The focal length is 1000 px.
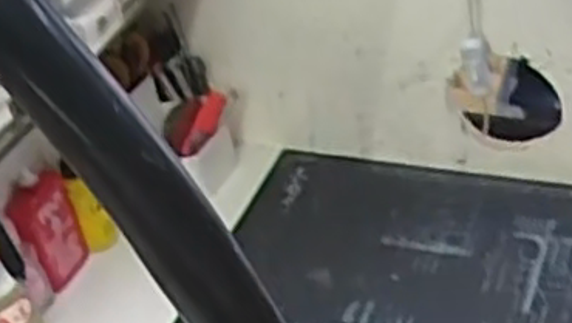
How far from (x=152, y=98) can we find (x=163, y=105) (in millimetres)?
18

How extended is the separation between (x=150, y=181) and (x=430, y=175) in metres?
0.735

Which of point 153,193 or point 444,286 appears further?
point 444,286

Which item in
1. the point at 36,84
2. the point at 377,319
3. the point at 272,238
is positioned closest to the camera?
the point at 36,84

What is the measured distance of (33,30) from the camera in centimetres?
19.7

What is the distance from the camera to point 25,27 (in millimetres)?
196

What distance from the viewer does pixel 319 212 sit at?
0.905 meters

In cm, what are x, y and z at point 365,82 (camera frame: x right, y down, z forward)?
(7.1, -7.0, 88.8)

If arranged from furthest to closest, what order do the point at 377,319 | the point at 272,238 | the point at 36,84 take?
the point at 272,238 > the point at 377,319 > the point at 36,84

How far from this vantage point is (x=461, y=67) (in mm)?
846

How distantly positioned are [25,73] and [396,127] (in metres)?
0.730

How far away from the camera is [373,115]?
2.988ft

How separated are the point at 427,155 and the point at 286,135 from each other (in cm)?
13.5

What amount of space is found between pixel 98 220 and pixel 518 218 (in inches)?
14.43

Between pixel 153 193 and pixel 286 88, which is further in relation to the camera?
pixel 286 88

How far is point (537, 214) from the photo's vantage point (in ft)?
2.836

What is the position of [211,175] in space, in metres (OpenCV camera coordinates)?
(-0.070, 0.013, 0.941)

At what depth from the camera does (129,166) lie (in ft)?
0.673

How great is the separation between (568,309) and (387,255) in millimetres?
161

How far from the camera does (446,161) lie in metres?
0.919

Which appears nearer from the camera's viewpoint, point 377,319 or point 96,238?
point 377,319

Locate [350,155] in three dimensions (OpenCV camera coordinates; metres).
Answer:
(0.061, -0.006, 0.953)

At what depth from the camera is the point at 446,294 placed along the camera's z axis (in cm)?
80.5
